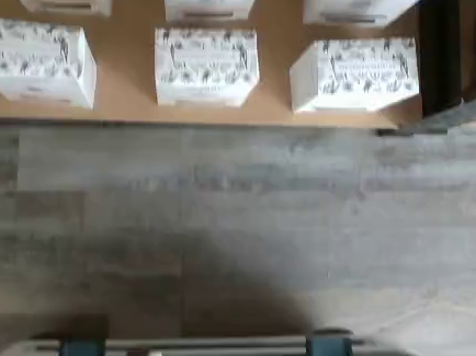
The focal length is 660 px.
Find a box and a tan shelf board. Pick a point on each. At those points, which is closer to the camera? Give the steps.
Box: pixel (206, 66), depth ~ 77.3 cm
Tan shelf board: pixel (121, 38), depth ~ 96.6 cm
Comparison: 77.3 < 96.6
Closer: box
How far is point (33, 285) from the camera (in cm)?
97.4
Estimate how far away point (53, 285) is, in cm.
97.5
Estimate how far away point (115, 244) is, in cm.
98.8
